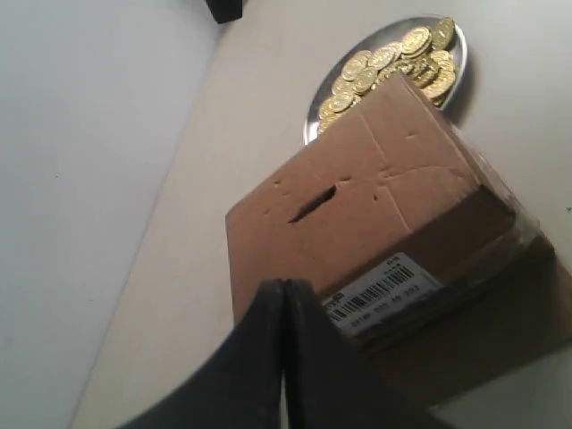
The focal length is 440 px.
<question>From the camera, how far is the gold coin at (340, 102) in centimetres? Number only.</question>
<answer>53.1</answer>
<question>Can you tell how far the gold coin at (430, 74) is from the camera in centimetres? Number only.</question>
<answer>43.7</answer>
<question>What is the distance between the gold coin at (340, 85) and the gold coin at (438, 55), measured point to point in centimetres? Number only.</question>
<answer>13.0</answer>
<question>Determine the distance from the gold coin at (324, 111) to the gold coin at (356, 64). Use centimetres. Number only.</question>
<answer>6.8</answer>
